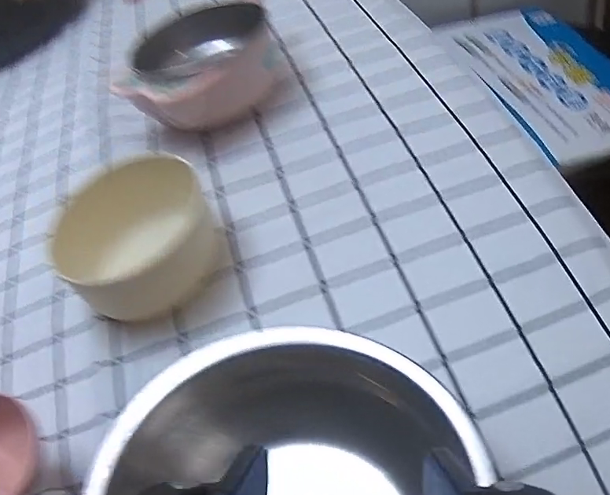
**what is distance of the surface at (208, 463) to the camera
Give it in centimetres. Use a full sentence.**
The camera is separated from the surface at (208, 463) by 28 centimetres.

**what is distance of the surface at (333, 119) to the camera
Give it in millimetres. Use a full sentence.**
Along the camera's viewing axis, the surface at (333, 119) is 459 millimetres out.

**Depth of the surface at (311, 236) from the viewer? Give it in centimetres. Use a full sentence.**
The surface at (311, 236) sits 38 centimetres from the camera.

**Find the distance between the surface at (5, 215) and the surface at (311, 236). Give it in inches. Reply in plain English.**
Straight-line distance, the surface at (5, 215) to the surface at (311, 236): 12 inches.

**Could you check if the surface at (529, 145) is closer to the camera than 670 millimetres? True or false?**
true

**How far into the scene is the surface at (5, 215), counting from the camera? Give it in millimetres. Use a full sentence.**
In this image, the depth of the surface at (5, 215) is roughly 489 millimetres.

